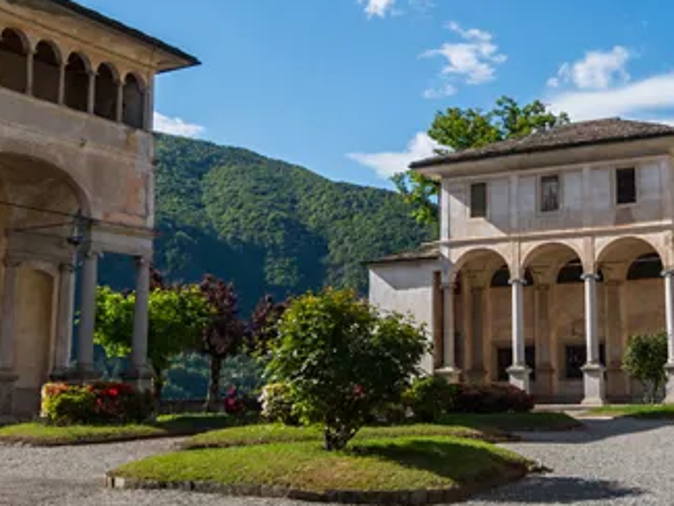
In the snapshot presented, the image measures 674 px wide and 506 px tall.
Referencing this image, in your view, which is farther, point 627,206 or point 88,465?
point 627,206

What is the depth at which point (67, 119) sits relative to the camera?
2526 centimetres

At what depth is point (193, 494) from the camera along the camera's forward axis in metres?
9.98

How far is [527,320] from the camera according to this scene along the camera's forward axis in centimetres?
3583

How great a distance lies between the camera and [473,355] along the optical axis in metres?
36.4

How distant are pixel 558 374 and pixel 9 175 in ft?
67.7

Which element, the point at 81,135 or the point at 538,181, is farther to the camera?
the point at 538,181

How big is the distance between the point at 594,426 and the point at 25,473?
12.6m

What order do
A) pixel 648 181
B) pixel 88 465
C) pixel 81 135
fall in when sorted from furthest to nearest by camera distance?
pixel 648 181 → pixel 81 135 → pixel 88 465

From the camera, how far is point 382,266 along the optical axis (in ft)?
120

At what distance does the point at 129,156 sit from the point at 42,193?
12.1ft

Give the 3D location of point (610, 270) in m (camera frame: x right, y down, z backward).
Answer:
(10.80, 0.71, -34.79)

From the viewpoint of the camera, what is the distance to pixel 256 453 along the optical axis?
38.3 feet

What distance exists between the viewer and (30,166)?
27.9 metres

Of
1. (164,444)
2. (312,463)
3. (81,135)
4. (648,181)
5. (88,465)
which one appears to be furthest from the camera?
(648,181)

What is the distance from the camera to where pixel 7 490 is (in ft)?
35.9

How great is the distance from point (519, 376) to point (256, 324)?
47.5ft

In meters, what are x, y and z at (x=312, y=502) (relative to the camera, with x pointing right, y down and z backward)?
(-0.21, 2.49, -9.28)

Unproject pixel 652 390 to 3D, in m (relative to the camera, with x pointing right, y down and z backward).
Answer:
(10.92, 4.81, -30.41)

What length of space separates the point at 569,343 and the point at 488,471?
26291 mm

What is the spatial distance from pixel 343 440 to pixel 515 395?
520 inches

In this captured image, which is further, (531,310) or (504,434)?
(531,310)

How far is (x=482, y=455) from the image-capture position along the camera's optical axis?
1116 centimetres
